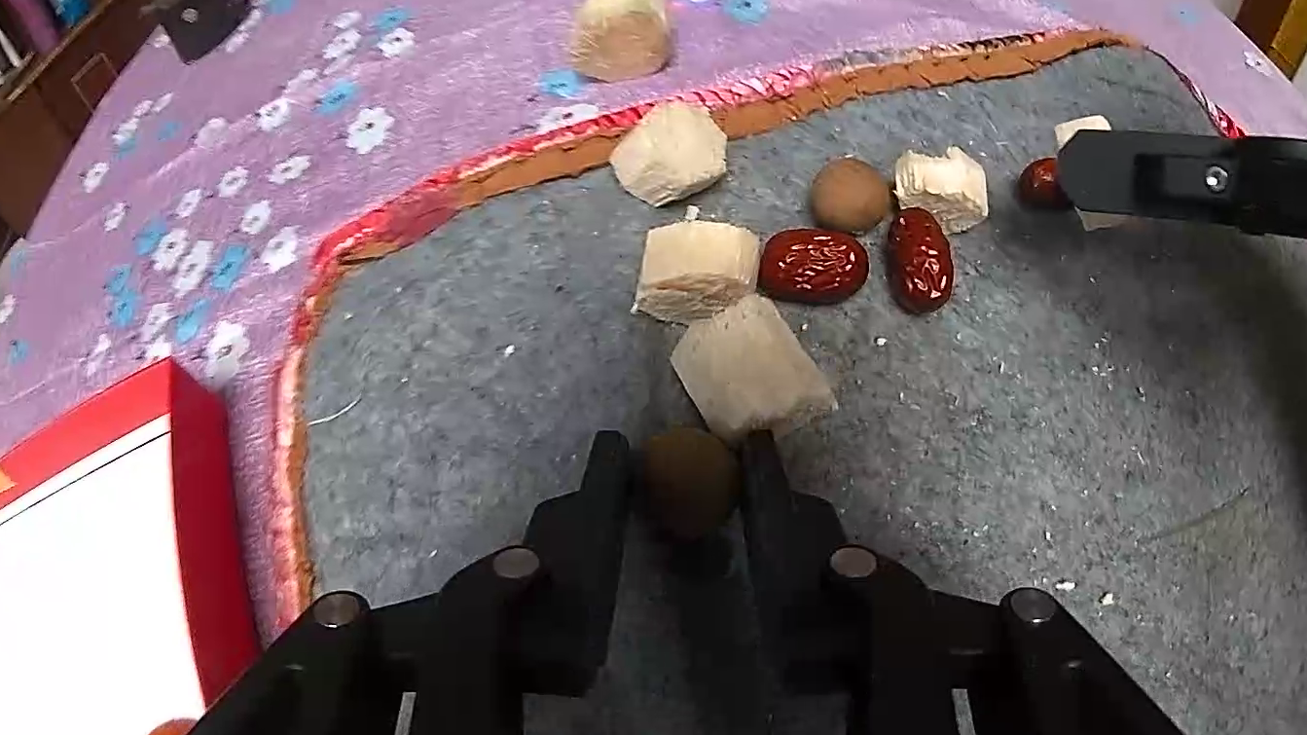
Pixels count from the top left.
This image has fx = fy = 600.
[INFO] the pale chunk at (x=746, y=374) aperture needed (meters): 0.026
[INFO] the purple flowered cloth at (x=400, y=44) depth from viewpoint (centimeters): 26.1
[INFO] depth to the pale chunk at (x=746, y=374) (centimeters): 12.3
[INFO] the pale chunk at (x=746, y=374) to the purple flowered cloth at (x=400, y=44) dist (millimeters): 252
